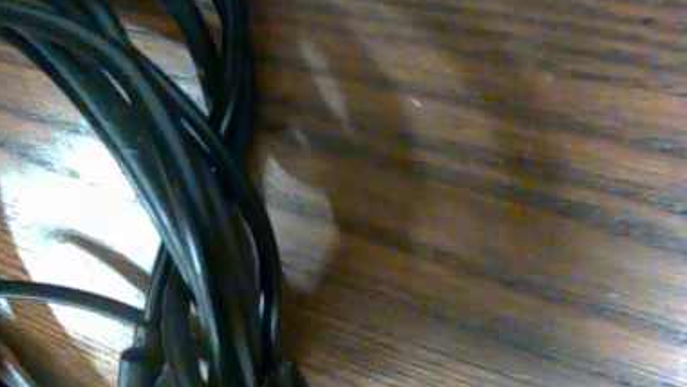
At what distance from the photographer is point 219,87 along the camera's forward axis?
0.084 m

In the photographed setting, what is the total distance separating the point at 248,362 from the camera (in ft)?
0.263

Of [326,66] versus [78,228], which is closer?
[326,66]

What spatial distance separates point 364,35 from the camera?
0.259ft

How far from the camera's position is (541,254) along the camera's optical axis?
0.081 m

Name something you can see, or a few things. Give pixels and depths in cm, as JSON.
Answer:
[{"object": "coil", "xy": [37, 113], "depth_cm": 10.4}]

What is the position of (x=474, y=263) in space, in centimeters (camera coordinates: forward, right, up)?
(8.4, 1.7, -0.9)

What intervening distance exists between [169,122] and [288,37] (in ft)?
0.068

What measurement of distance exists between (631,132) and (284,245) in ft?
0.163

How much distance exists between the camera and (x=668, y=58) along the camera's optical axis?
0.226 ft

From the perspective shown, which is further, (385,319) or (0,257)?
(0,257)

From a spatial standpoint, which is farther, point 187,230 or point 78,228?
point 78,228

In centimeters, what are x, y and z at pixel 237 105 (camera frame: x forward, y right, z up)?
(8.5, -1.6, 1.3)

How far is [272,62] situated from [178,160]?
2.0 cm

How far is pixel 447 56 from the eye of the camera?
7.6 cm

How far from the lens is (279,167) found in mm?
90

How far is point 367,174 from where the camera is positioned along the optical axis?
0.085 meters

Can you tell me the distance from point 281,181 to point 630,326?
0.162 feet
